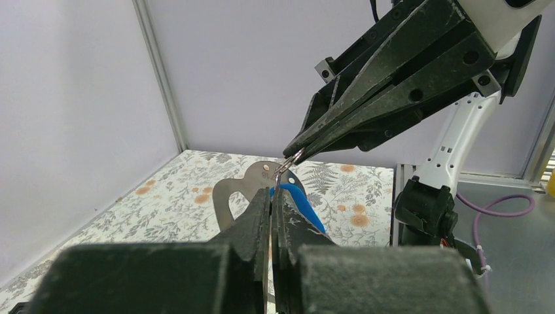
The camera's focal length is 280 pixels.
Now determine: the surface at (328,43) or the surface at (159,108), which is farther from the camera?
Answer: surface at (159,108)
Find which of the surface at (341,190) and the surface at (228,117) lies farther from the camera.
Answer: surface at (228,117)
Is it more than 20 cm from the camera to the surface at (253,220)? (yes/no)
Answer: No
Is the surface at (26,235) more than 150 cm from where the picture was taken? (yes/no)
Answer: No
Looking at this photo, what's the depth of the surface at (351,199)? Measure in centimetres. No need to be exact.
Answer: 68
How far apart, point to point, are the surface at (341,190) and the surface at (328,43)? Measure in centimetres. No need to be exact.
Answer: 37
